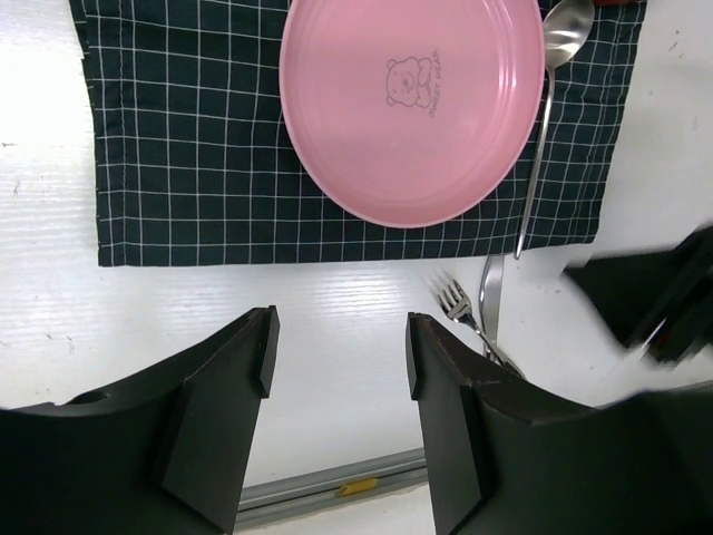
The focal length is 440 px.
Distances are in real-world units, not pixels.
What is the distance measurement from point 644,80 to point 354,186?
0.959 feet

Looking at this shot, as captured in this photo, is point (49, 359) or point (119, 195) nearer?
point (119, 195)

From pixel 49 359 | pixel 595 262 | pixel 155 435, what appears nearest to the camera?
pixel 155 435

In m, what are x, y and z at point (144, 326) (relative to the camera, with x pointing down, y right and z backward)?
(0.039, -0.151, -0.309)

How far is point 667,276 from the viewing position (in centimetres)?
27.2

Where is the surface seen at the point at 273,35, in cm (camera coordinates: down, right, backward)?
(-14.4, -5.1, -26.5)

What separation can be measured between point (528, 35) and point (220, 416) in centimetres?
33.1

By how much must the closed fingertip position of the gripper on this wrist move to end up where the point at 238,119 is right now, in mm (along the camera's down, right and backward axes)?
(-112, -68, -125)

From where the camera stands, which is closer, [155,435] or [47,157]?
[155,435]

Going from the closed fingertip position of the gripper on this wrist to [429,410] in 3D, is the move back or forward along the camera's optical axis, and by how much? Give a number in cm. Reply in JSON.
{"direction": "back", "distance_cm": 3.3}

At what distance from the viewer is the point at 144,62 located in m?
0.246

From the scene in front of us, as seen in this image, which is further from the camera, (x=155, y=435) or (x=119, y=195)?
(x=119, y=195)

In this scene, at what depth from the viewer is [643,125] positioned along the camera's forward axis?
0.405 m

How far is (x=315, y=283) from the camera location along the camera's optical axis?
0.344 metres

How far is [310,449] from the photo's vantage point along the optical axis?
402mm

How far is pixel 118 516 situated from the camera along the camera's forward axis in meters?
0.065

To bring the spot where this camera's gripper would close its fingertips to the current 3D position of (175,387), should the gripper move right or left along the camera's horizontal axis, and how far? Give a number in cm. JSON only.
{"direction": "left", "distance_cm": 2.8}

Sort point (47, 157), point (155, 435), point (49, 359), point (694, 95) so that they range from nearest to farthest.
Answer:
point (155, 435)
point (47, 157)
point (49, 359)
point (694, 95)

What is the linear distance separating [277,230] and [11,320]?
17.9cm

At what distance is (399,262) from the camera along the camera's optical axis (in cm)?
36.4

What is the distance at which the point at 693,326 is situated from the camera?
0.845ft

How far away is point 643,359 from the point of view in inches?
21.31

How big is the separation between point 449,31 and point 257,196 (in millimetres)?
175

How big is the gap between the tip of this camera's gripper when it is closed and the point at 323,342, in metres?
0.221

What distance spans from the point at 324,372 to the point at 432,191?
176 mm

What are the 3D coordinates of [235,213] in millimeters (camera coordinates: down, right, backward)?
(-39, -81, -293)

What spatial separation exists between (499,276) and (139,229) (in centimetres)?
30.3
